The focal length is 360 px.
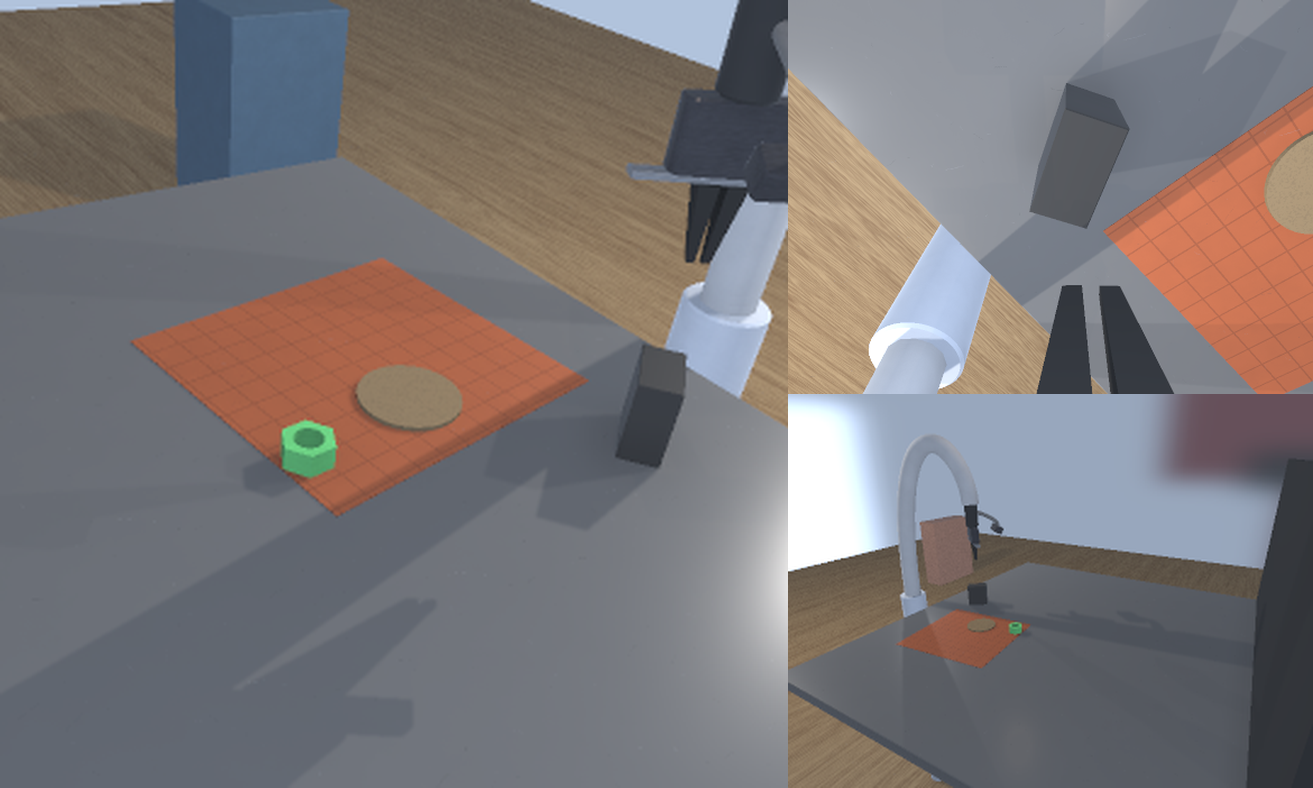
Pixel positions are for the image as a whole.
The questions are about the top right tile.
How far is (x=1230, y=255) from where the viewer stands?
12.09 inches

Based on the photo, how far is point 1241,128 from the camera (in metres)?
0.257

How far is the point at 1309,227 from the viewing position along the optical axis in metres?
0.287

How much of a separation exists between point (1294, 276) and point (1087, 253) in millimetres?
180

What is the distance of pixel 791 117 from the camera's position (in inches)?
47.70

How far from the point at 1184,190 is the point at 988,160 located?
154mm

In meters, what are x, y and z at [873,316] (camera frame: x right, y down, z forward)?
(-0.759, 0.513, 1.617)

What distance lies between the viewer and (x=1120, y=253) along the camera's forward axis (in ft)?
1.026

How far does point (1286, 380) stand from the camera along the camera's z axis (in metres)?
0.374

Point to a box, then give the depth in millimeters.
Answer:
(1077, 156), 196 millimeters

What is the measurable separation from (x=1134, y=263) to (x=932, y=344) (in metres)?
0.197

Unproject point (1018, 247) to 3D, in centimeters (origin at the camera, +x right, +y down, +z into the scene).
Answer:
(-2.7, 4.2, 31.4)

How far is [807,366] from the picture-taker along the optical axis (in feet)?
5.848

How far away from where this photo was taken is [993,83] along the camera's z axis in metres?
0.251
